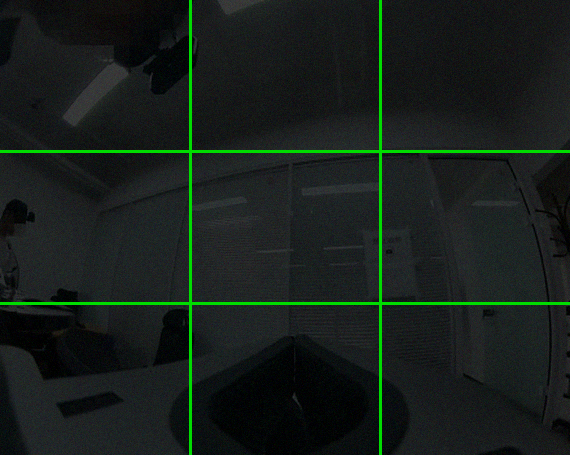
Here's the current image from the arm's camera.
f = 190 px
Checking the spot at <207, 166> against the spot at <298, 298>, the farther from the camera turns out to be the spot at <207, 166>.
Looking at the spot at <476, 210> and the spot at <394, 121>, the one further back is the spot at <394, 121>.
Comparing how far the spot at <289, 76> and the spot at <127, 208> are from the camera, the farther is the spot at <127, 208>.
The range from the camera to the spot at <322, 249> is 4 ft.
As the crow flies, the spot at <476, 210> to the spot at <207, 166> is 8 ft.
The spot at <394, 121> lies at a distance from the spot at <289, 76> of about 4 ft.
